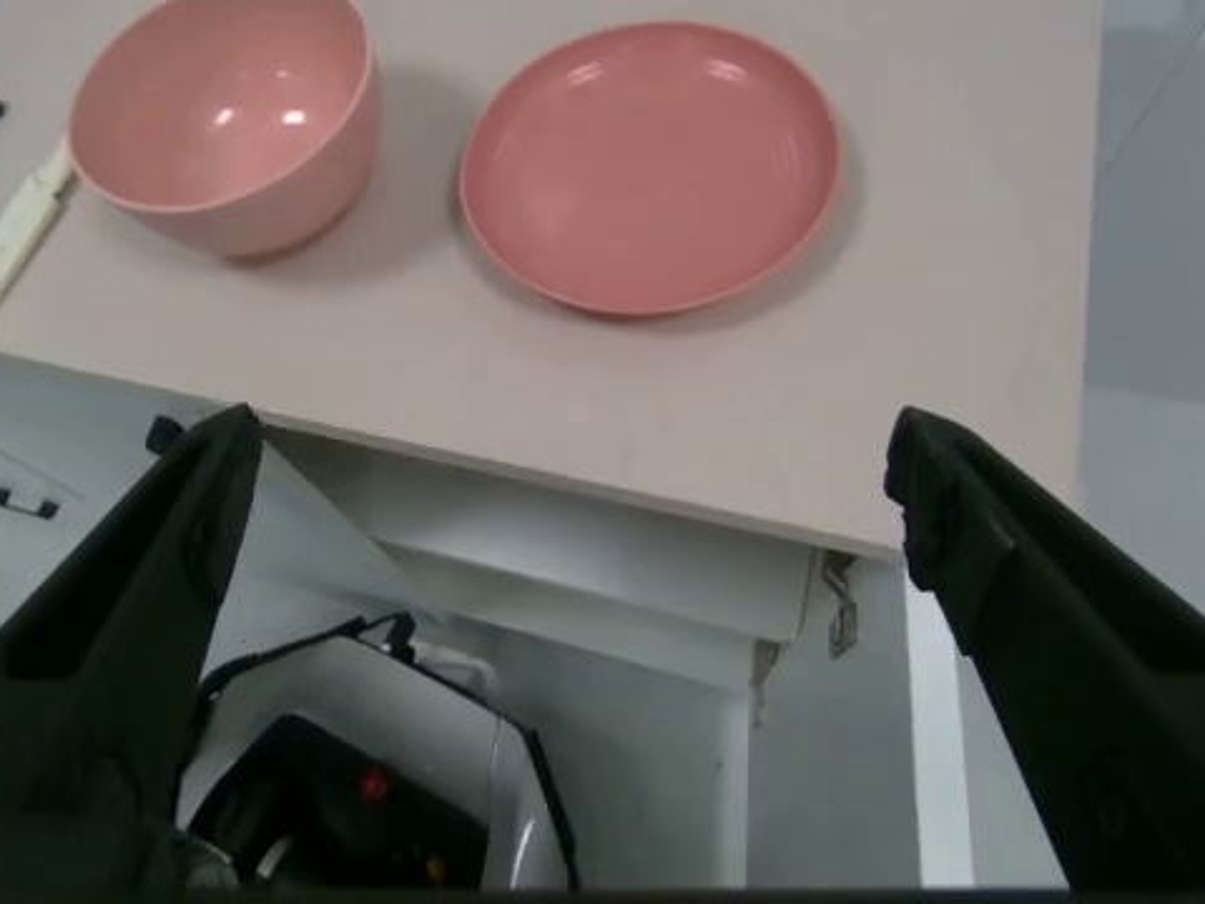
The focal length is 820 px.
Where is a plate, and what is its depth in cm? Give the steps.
Pixel: (648, 164)
Endpoints: (466, 215), (836, 123)
Size in the image = √((836 - 466)² + (215 - 123)²) = 381 px
Real size ≈ 16.8 cm
Distance from the camera = focal length × real size / size in the image = 820 × 16.8 / 381 = 36.2 cm
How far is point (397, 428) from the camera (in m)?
0.36
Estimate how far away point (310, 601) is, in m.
1.17
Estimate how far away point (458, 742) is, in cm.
85.9
